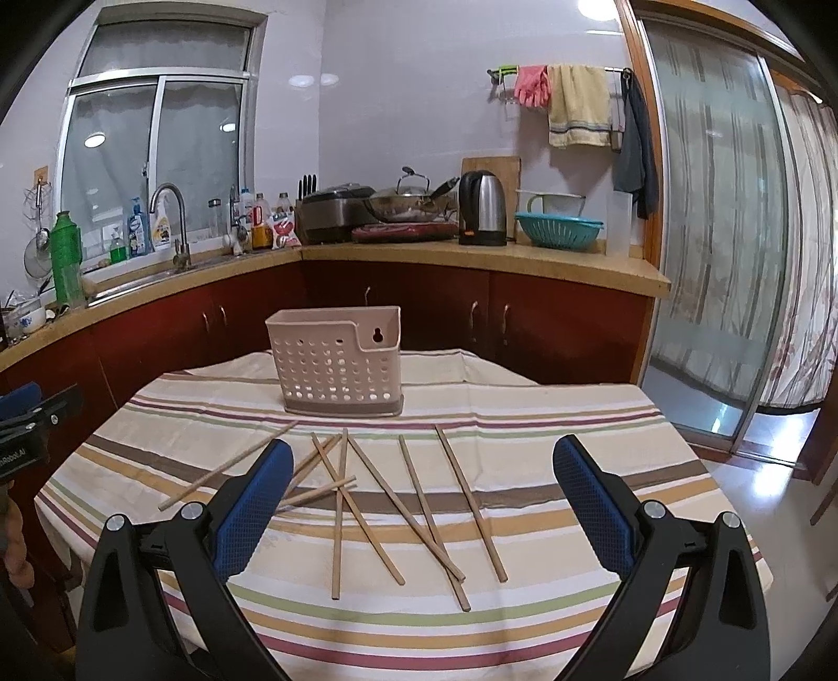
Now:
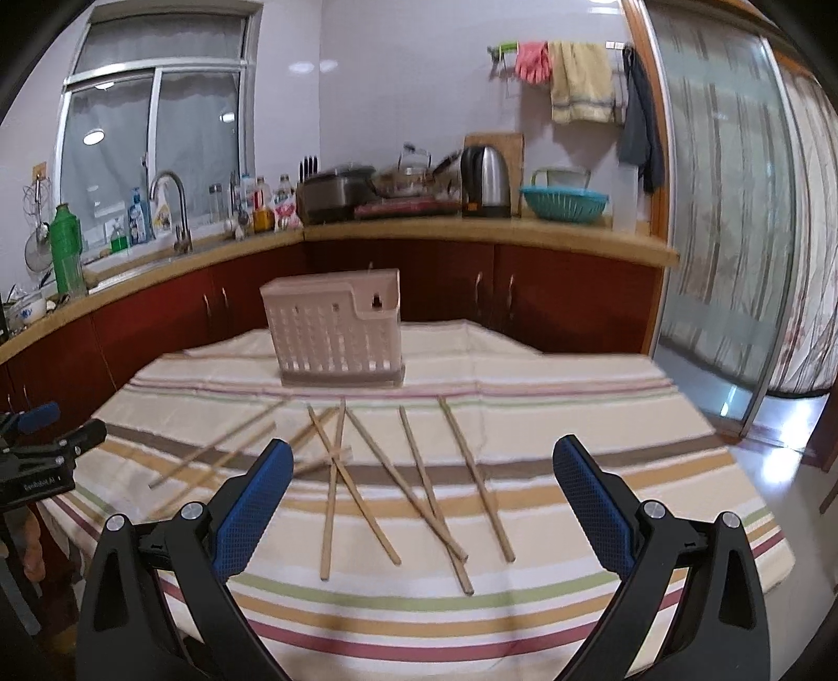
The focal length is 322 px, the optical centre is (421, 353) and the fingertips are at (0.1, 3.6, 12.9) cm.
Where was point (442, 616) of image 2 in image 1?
[442, 630]
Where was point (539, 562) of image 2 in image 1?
[530, 582]
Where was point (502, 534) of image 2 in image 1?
[496, 557]
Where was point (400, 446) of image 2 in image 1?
[401, 475]
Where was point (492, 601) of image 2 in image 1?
[487, 616]
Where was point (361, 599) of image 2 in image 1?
[367, 615]
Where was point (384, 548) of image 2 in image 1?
[388, 570]
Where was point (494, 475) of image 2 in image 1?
[488, 503]
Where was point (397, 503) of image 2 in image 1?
[399, 529]
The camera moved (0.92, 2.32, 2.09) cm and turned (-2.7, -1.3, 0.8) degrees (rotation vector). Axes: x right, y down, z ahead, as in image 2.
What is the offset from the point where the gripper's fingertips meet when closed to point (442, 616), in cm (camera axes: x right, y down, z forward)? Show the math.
Match in image 1: (442, 630)
Lens distortion: too large to triangulate
Depth by eye ≈ 16.7 cm
Right of the camera ≈ 1.5 cm
Down from the camera ≈ 18.2 cm
From the fingertips = (right, down, depth) - fingertips = (1.5, 18.2, 16.7) - (0.1, 3.6, 12.9) = (1.4, 14.6, 3.8) cm
If I closed now, would that point be between the fingertips? no
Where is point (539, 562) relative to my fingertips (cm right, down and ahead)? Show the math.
Match in image 1: (530, 582)
Lens distortion: too large to triangulate
Depth by eye ≈ 19.8 cm
Right of the camera ≈ 9.2 cm
Down from the camera ≈ 16.2 cm
From the fingertips = (right, down, depth) - fingertips = (9.2, 16.2, 19.8) - (0.1, 3.6, 12.9) = (9.1, 12.6, 6.9) cm
If I closed now, would that point be between the fingertips? no
